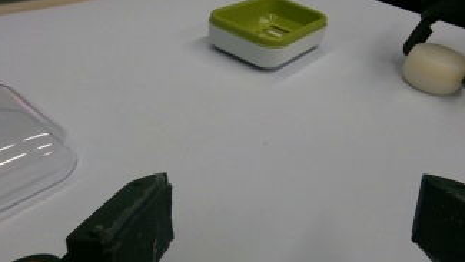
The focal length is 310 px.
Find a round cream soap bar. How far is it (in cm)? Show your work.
Location: (435, 66)
Opposite edges: (408, 55), (460, 81)
Size in pixels = √((460 - 408)² + (81 - 55)²) = 58 px
Real size ≈ 6.2 cm
Distance from the camera = focal length × real size / size in pixels = 310 × 6.2 / 58 = 33.1 cm
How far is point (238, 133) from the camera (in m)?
0.251
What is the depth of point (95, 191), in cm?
19.6
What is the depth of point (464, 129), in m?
0.309
